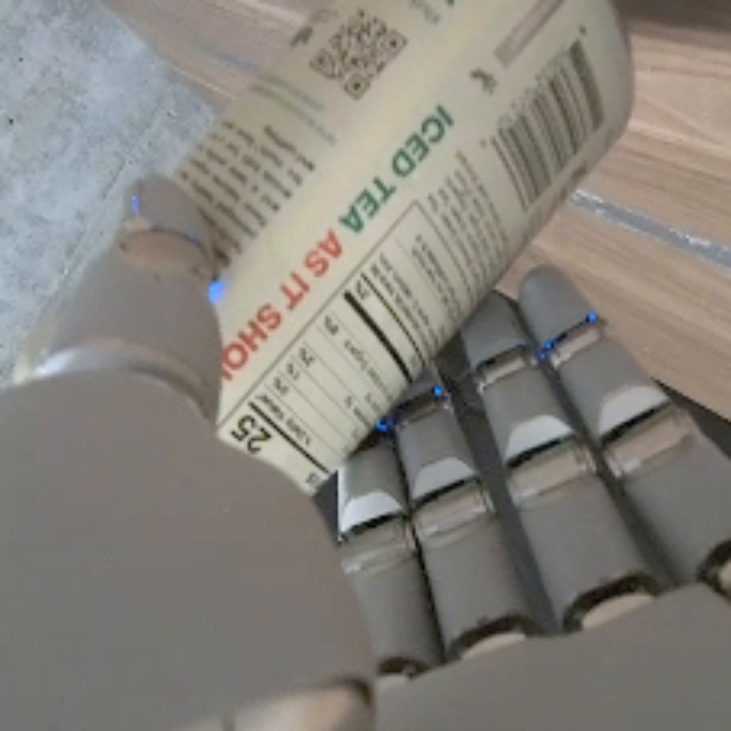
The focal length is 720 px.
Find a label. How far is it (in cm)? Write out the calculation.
Location: (381, 172)
Edge pixels: (268, 75), (499, 275)
Size in pixels = sqrt((499 - 268)^2 + (275 - 75)^2) = 306 px
Actual size: about 5.3 cm
Distance from the camera = focal length * actual size / size in pixels = 720 * 5.3 / 306 = 12.5 cm
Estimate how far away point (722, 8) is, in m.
0.200
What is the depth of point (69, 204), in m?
0.840
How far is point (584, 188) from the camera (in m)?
0.368
